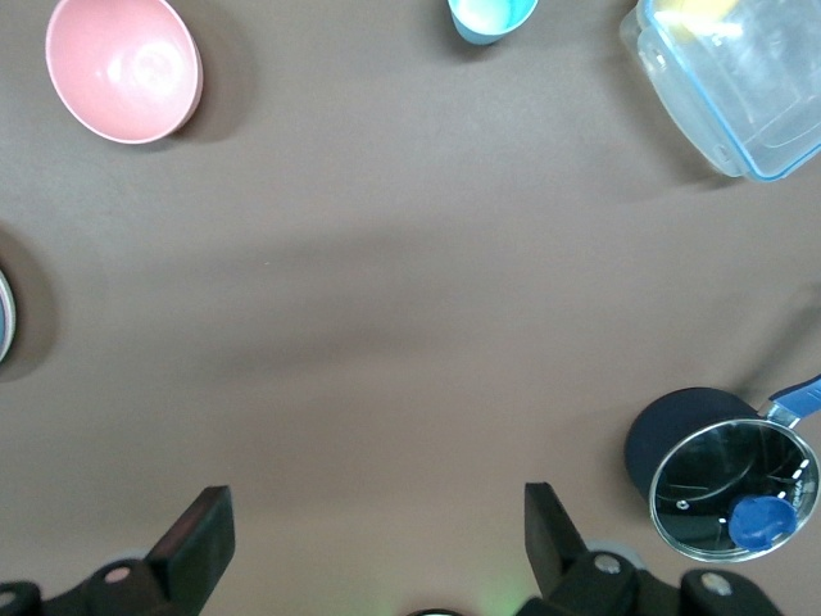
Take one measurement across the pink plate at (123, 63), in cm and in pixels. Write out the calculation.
Real size ≈ 13.7 cm
Edge pixels: (49, 71), (202, 71)
Size in the image = 202 - 49 = 153 px
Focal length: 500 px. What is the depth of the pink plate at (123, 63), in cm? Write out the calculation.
Distance = focal length × real size / size in the image = 500 × 13.7 / 153 = 44.8 cm
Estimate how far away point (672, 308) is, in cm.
54.6
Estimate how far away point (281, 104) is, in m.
0.500
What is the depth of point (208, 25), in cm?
48.2
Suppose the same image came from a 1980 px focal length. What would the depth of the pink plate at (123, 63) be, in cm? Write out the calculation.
Distance = focal length × real size / size in the image = 1980 × 13.7 / 153 = 177.3 cm
